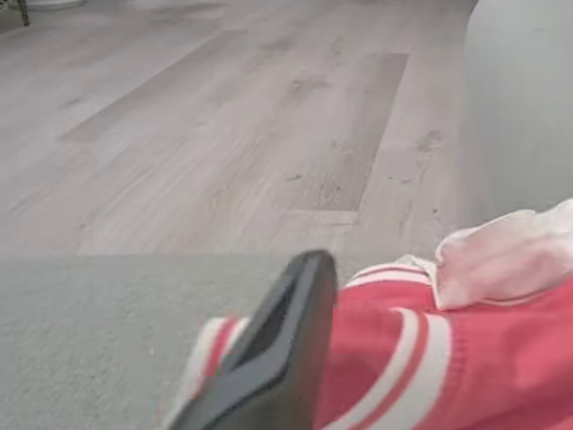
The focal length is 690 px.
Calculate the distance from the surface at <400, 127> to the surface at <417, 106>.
about 0.16 m
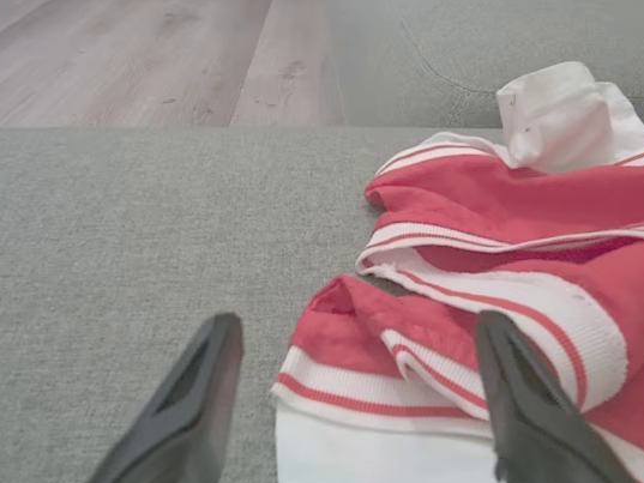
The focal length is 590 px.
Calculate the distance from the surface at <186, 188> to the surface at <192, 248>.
about 0.05 m
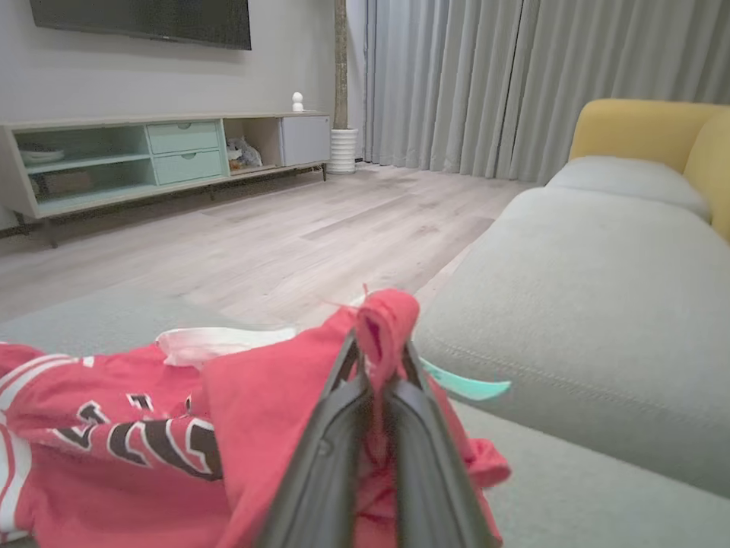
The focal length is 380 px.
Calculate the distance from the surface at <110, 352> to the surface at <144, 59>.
about 2.31 m
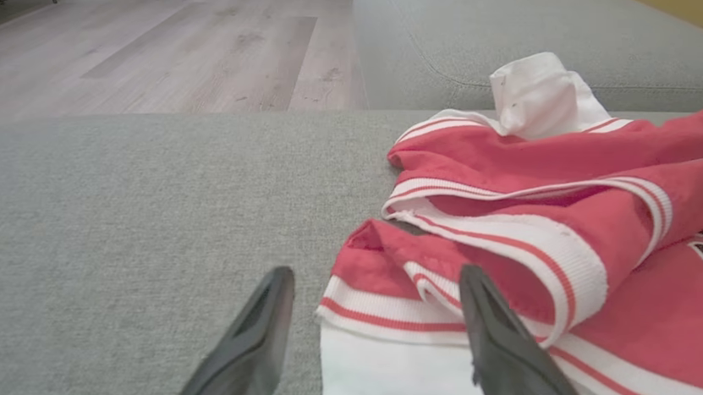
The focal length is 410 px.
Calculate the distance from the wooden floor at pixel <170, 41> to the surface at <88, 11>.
about 0.80 m
